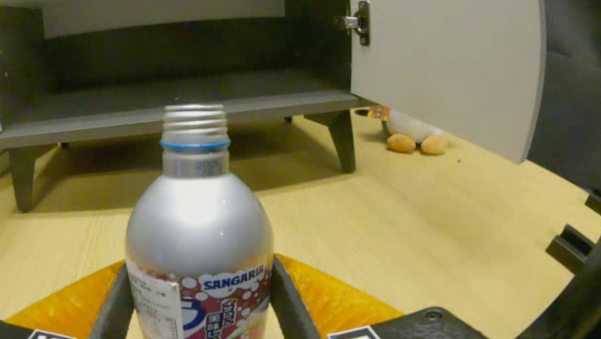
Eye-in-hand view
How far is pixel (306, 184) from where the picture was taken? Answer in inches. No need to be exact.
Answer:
16 inches
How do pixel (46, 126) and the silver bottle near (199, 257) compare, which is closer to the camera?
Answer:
the silver bottle near (199, 257)
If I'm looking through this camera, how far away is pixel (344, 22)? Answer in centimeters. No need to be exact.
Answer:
33 centimeters
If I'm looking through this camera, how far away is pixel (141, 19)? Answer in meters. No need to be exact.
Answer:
0.42 meters
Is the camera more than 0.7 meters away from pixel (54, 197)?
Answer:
no
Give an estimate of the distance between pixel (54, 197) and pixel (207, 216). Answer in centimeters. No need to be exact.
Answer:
37 centimeters
